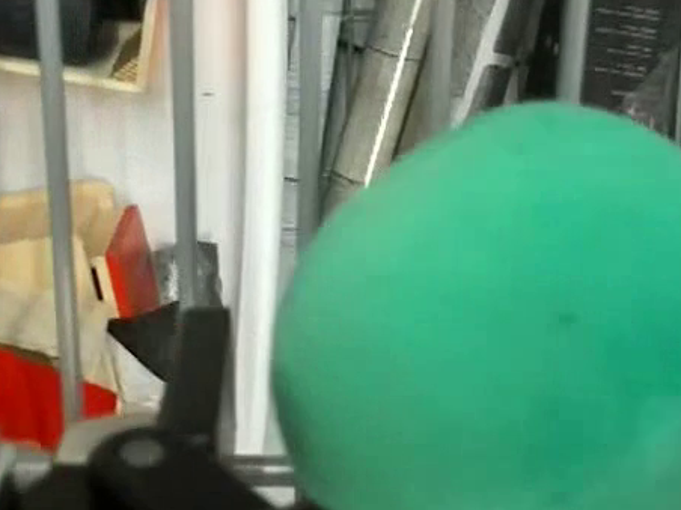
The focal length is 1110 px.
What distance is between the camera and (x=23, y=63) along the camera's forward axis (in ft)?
1.75

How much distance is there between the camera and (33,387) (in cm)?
42.1

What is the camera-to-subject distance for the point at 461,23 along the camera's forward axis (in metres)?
0.70

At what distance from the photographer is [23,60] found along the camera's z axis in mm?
535

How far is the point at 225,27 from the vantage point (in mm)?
582

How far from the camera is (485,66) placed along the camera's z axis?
2.312 feet

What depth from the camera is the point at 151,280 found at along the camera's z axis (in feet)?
1.98

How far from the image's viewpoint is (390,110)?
2.403 feet
